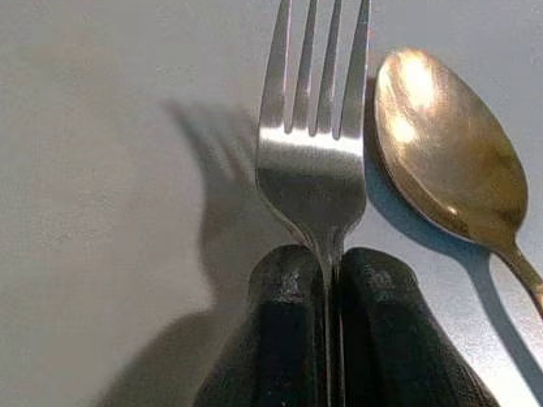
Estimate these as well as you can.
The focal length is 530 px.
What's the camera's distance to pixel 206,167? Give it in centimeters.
13 centimeters
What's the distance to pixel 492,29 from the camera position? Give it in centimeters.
18 centimeters
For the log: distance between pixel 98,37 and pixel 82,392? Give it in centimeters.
10 centimeters
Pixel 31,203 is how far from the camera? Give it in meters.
0.12 meters
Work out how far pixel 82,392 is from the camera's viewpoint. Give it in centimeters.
10 centimeters
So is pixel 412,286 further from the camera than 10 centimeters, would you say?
no
